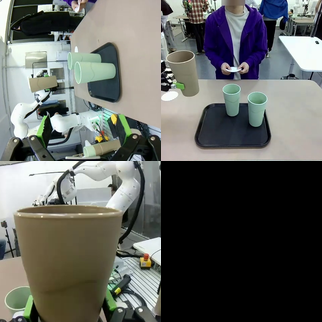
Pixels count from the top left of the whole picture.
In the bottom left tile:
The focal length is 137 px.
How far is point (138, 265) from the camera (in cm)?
85.2
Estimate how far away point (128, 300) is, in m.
0.588
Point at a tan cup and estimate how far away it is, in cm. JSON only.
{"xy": [67, 265], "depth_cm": 6.9}
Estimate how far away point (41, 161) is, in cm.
268.3
